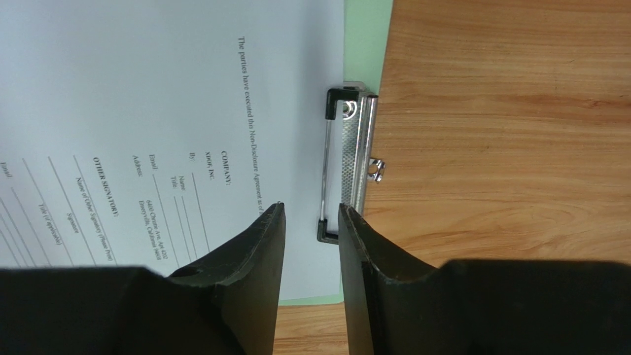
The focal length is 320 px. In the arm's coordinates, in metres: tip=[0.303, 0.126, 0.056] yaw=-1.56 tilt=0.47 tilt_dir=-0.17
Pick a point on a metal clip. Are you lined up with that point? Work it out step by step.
Metal clip: pixel (348, 162)
Where the gripper would land: (304, 176)
Gap right in the image ≈ 0.025 m
Gap up in the image ≈ 0.009 m
Image right, in the arm's axes = (cos(yaw), sin(yaw)) = (cos(-1.56), sin(-1.56)) = (0.011, -1.000)
Image up, in the arm's axes = (-sin(yaw), cos(yaw)) = (1.000, 0.011)
Move = gap right × image right + gap up × image up = 0.025 × (0.011, -1.000) + 0.009 × (1.000, 0.011) = (0.009, -0.025) m
Target = tip + move = (0.303, 0.126) + (0.009, -0.025) = (0.312, 0.101) m
Length of the move = √(0.009² + (-0.025)²) = 0.027 m
Lined up (within 0.02 m)? 0.027 ≥ 0.02, so no
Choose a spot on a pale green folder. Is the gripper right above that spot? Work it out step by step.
Pale green folder: pixel (368, 37)
Where the gripper would land: (304, 176)
Gap right in the image ≈ 0.033 m
Gap up in the image ≈ 0.076 m
Image right, in the arm's axes = (cos(yaw), sin(yaw)) = (cos(-1.56), sin(-1.56)) = (0.011, -1.000)
Image up, in the arm's axes = (-sin(yaw), cos(yaw)) = (1.000, 0.011)
Move = gap right × image right + gap up × image up = 0.033 × (0.011, -1.000) + 0.076 × (1.000, 0.011) = (0.076, -0.032) m
Target = tip + move = (0.303, 0.126) + (0.076, -0.032) = (0.379, 0.094) m
Length of the move = √(0.076² + (-0.032)²) = 0.082 m
Lined up (within 0.02 m)? 0.082 ≥ 0.02, so no
